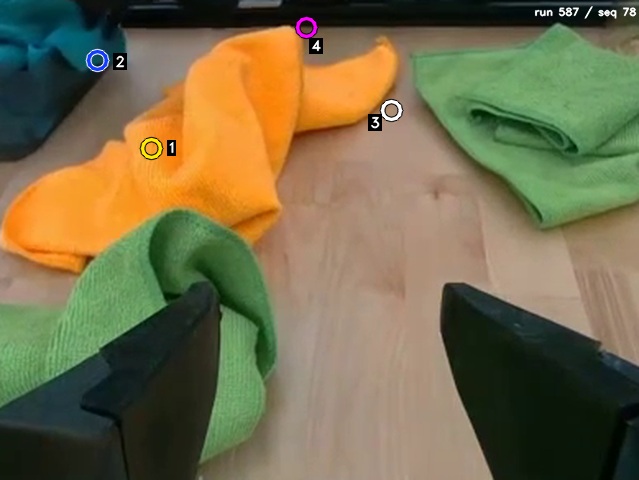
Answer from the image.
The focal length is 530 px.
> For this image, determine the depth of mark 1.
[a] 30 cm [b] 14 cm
[a]
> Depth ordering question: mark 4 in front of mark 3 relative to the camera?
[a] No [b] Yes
[a]
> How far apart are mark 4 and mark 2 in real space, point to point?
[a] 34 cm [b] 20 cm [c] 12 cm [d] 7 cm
[b]
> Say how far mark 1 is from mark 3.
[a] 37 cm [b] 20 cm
[b]
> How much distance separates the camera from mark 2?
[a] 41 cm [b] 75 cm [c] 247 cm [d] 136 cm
[a]
